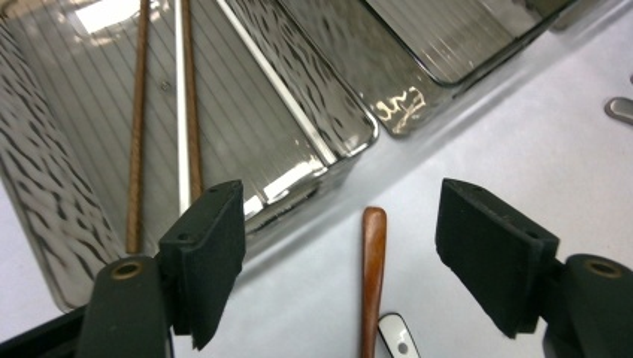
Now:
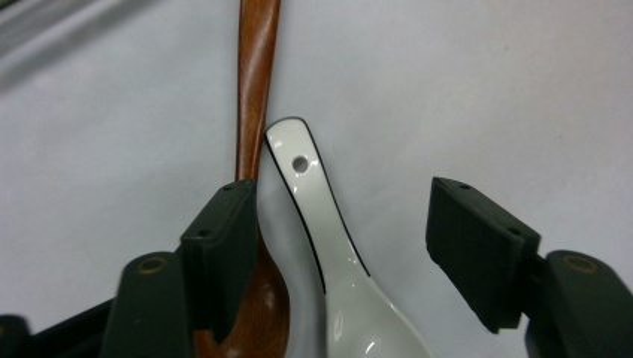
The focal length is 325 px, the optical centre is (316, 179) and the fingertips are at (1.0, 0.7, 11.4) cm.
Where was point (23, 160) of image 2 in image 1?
[230, 342]
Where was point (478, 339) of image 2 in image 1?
out of view
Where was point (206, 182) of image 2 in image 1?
out of view
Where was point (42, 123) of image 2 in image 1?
[244, 317]
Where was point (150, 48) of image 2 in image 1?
[307, 269]
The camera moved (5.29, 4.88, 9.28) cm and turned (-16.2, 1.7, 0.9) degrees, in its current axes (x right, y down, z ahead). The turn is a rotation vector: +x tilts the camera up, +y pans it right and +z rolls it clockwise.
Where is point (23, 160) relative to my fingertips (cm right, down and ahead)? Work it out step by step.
Match in image 1: (230, 342)
Lens distortion: small
With the camera's turn undone = (230, 342) rotated by (16.2, -1.7, -0.9) degrees = (230, 241)
Disparity in x = 230 - 23 = 207 px
Pixels from centre = 230 - 316 = -86 px
Depth = (focal length * move right - pixels from centre * move ahead) / disparity = (325 * 5.29 - (-86) * 9.28) / 207 = (1719.25 - (-798.08)) / 207 = 2517.33 / 207 = 12.2 cm
Right of the camera = (x - centre x) * depth / focal length = (23 - 316) * 12.2 / 325 = -11.0 cm
Down from the camera = (y - centre y) * depth / focal length = (160 - 179) * 12.2 / 325 = -0.7 cm
Offset = (right, down, depth) - fingertips = (-11.0, -0.7, 12.2) - (1.0, 0.7, 11.4) = (-12.0, -1.4, 0.8) cm
Between the fingers? no
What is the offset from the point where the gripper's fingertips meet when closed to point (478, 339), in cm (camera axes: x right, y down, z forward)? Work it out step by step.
Match in image 1: out of view, so can't triangulate
Depth ≈ 14.2 cm
Right of the camera ≈ 7.2 cm
Down from the camera ≈ 7.1 cm
Offset = (right, down, depth) - fingertips = (7.2, 7.1, 14.2) - (1.0, 0.7, 11.4) = (6.2, 6.4, 2.8) cm
Between the fingers? no
